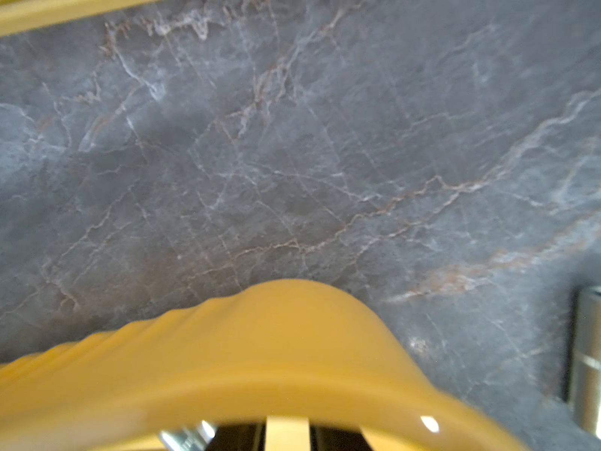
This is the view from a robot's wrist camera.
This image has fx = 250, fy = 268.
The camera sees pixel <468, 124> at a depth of 90 mm.
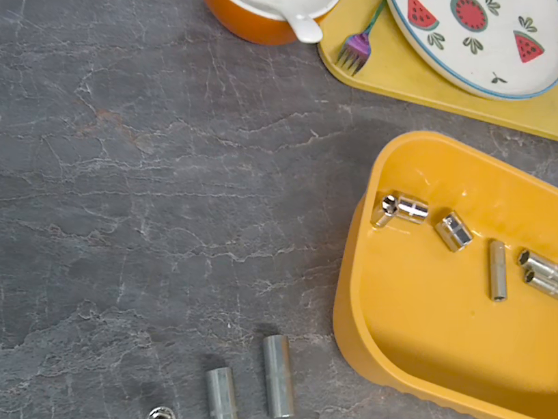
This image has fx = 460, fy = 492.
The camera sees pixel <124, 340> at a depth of 273 mm.
